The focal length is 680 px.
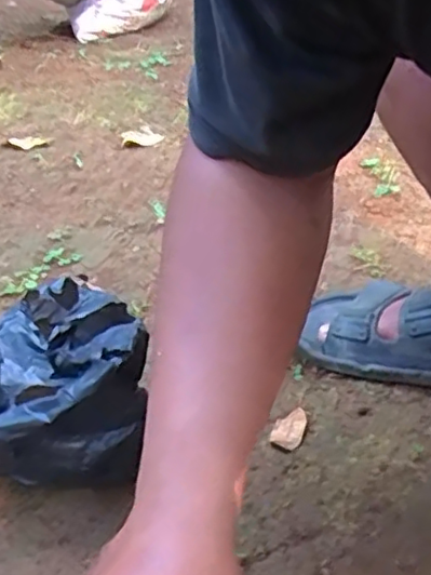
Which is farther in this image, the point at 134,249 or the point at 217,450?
the point at 134,249

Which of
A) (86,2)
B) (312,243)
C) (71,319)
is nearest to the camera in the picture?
(312,243)

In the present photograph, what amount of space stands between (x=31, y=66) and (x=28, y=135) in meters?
0.432

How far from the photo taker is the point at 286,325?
1.279 ft

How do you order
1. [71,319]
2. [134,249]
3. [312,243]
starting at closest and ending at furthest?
[312,243], [71,319], [134,249]

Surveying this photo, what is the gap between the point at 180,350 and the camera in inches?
14.49

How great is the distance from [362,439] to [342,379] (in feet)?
0.248

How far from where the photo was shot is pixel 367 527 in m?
0.522

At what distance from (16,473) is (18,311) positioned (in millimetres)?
140

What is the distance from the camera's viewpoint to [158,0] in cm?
180.5

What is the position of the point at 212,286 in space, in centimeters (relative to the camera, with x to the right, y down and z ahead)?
(-0.2, 0.0, 37.4)

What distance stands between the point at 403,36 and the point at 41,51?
157.0cm

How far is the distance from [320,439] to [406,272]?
0.913ft

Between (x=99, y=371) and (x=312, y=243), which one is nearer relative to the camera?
(x=312, y=243)

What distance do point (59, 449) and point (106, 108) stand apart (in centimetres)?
90.1

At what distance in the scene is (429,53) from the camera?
28.0 centimetres

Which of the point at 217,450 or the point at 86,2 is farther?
the point at 86,2

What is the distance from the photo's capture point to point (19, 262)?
901 millimetres

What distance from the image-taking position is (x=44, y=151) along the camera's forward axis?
117.6cm

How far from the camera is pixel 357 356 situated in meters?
0.645

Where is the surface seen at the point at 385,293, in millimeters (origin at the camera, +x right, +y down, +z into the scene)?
(168, 6, 671)

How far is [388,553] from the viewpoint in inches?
19.82

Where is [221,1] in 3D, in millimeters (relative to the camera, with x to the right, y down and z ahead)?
(3, -134, 315)
